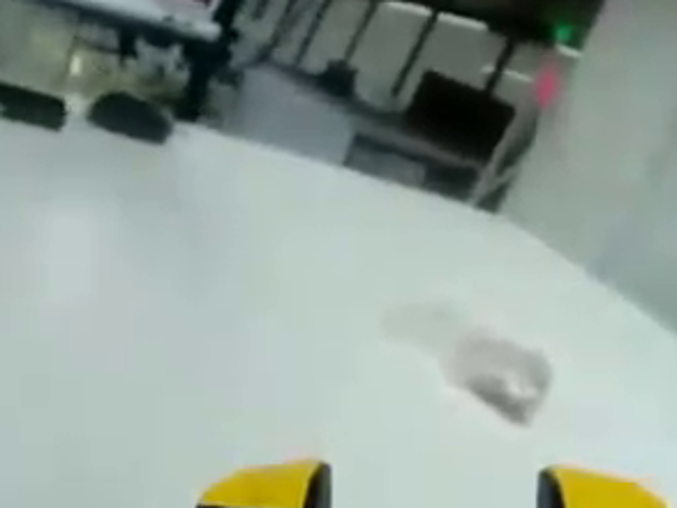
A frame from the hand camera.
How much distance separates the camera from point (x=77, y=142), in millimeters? 403 mm.
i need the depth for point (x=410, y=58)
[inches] 162.1 in.
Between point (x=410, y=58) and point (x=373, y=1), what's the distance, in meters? 0.934 m.
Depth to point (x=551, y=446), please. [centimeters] 27.6 cm.
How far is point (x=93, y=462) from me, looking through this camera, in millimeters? 150 mm.
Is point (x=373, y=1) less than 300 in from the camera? Yes.
